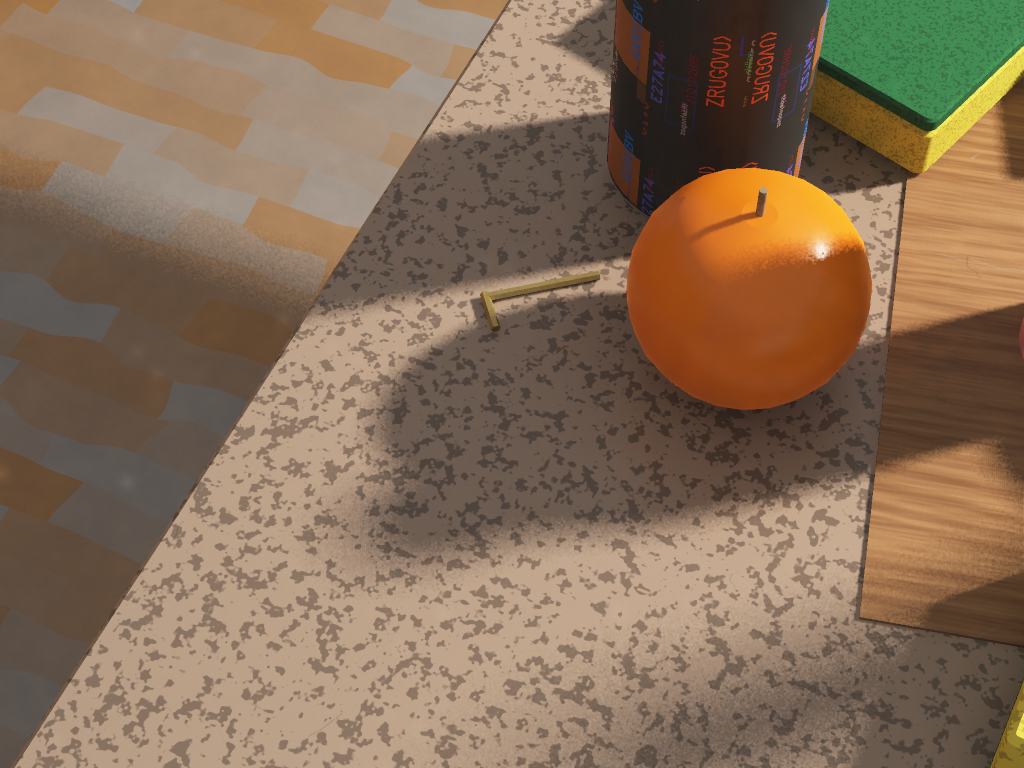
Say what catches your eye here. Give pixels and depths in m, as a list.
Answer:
- hex key (528, 290): 0.620 m

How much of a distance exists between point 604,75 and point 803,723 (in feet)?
0.857

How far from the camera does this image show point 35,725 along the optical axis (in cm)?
134.0

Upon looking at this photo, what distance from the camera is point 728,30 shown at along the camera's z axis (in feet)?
1.837

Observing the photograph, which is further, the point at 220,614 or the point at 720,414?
the point at 720,414

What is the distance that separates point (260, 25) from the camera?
176.8 centimetres

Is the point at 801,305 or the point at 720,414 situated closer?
the point at 801,305

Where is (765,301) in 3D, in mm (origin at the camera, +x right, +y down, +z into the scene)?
(73, -24, 543)

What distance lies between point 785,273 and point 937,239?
4.42 inches

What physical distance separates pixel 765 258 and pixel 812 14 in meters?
0.081

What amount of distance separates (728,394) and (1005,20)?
0.193 meters

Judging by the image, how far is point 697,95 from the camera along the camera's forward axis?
0.583 m

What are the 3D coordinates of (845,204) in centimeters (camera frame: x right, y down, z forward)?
(11.4, -6.1, 64.5)

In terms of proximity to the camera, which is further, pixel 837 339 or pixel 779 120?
pixel 779 120

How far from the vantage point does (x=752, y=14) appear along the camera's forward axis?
55.5 cm

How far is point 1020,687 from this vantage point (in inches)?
20.92

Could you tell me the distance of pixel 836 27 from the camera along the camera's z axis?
656 millimetres

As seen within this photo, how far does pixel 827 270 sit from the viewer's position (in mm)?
548
